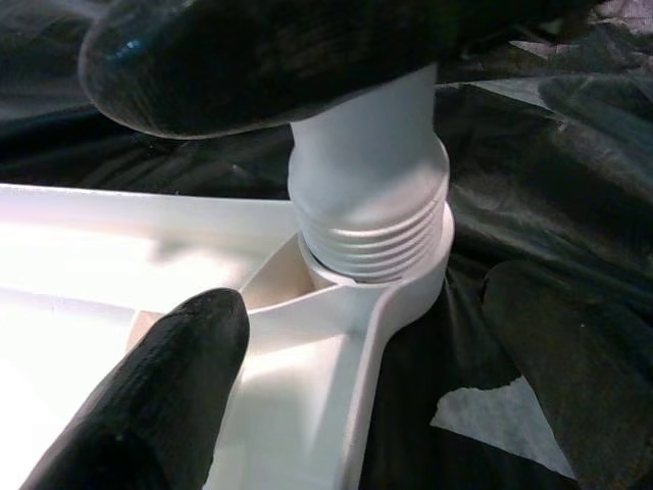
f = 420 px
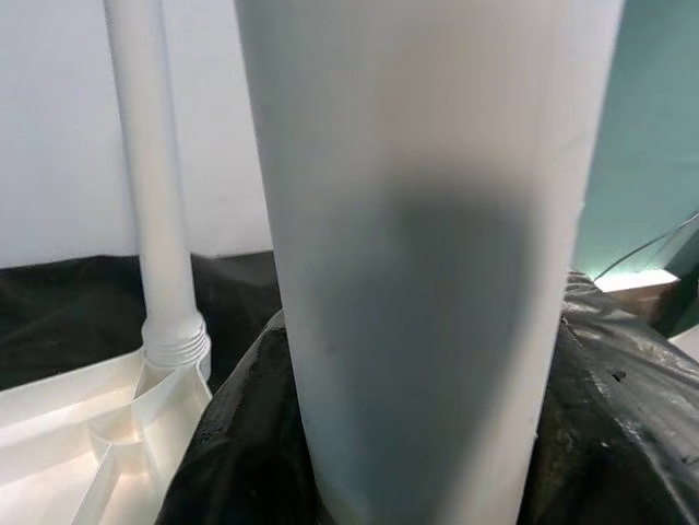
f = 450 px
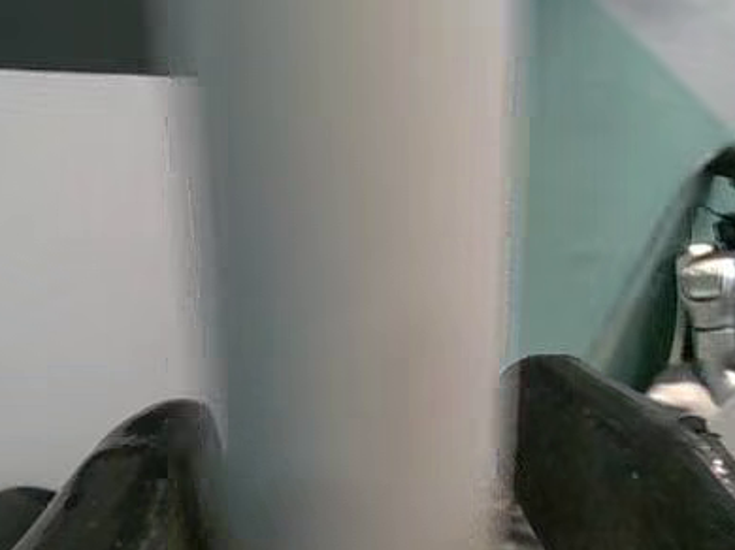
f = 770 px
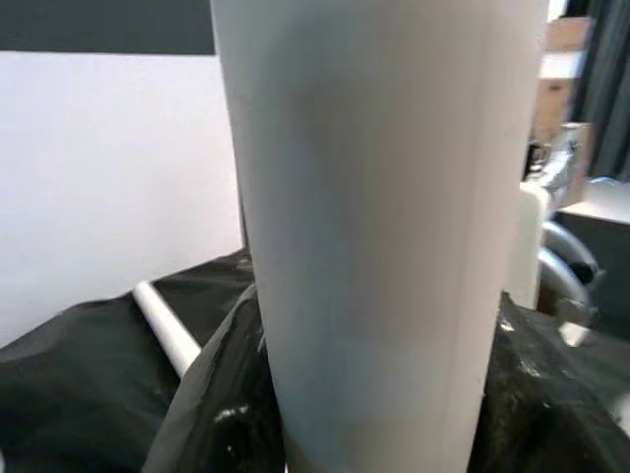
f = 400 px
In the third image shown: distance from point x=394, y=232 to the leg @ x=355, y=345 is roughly 11 mm
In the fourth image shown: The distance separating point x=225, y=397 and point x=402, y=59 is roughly 50 mm.
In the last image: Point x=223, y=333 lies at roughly 70 mm from the camera.
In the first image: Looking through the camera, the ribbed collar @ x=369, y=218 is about 107 mm away.
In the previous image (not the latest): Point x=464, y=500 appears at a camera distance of 79 mm.
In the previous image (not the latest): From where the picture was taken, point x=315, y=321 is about 70 mm away.
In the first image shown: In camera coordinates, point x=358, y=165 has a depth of 100 mm.
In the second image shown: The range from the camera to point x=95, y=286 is 456 mm.
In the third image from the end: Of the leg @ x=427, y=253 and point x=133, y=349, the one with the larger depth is point x=133, y=349.
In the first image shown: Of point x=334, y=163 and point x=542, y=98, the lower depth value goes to point x=334, y=163.
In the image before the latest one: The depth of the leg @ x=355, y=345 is 70 mm.
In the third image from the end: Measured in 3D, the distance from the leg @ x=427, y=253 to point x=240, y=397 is 34 mm.
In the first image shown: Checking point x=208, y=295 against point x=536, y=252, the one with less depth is point x=208, y=295.
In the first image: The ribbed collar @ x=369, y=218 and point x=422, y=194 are 15 mm apart.
